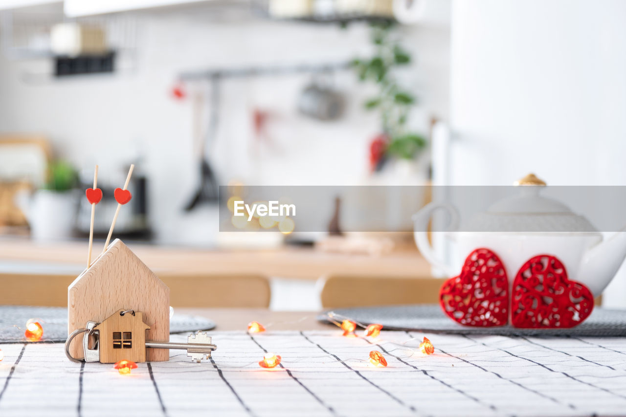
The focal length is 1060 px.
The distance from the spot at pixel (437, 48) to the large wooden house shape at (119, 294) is 1.59 meters.
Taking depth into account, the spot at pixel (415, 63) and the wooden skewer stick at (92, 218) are 1.56 meters apart.
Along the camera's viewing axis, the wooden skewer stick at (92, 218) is 0.74 meters out.
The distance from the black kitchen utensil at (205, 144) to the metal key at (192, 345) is 1.79 meters.
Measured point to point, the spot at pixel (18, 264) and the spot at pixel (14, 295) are 0.99 meters apart.
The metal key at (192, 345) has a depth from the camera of 0.71 meters.
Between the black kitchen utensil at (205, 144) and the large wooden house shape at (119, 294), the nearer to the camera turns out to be the large wooden house shape.
